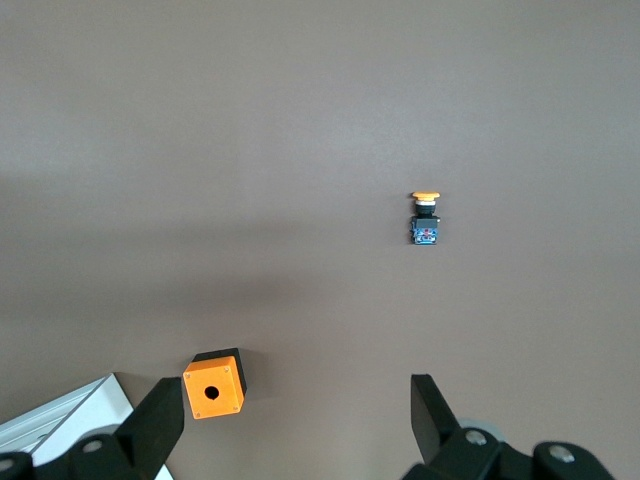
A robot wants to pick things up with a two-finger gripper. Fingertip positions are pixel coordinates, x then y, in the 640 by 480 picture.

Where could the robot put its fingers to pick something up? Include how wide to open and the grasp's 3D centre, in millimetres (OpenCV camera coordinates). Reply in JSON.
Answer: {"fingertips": [[405, 217], [441, 217]], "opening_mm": 55, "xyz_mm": [152, -36, 586]}

